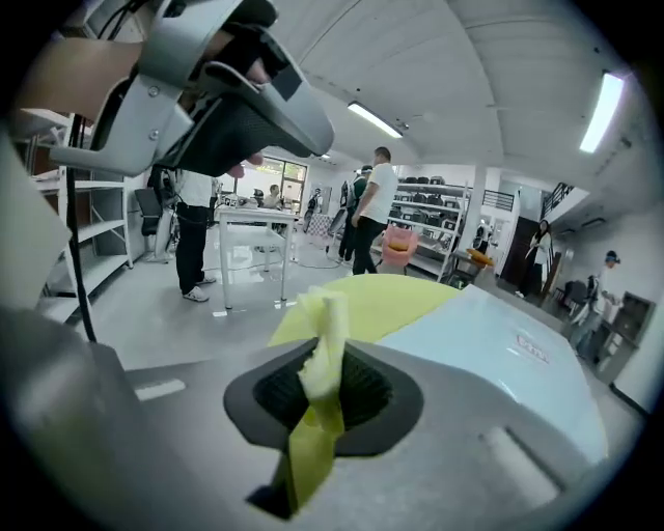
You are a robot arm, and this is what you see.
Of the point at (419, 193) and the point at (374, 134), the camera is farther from the point at (419, 193).
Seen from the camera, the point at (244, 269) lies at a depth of 6.2 ft.
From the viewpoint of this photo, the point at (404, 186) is 10.6 ft away.
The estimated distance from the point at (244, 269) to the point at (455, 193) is 12.7 ft.
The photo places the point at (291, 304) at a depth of 4.6 ft.
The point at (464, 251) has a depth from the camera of 8.3 ft.
